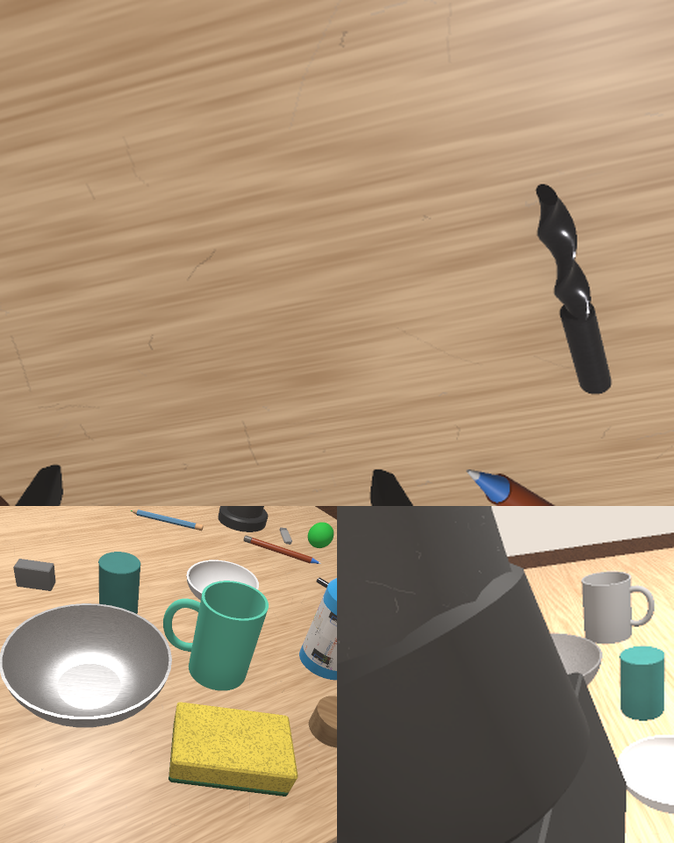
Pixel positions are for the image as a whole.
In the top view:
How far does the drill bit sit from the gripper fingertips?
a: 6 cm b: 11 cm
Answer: b
